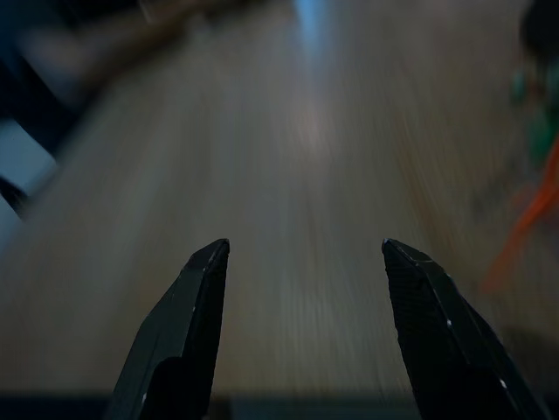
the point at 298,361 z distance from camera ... 185 millimetres
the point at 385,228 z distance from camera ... 242 millimetres
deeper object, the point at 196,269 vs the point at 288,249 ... The point at 288,249
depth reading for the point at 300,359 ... 186 millimetres
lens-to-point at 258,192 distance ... 287 millimetres
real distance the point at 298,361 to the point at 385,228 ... 109 millimetres
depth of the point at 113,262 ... 255 millimetres
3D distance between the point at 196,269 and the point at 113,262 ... 196 millimetres
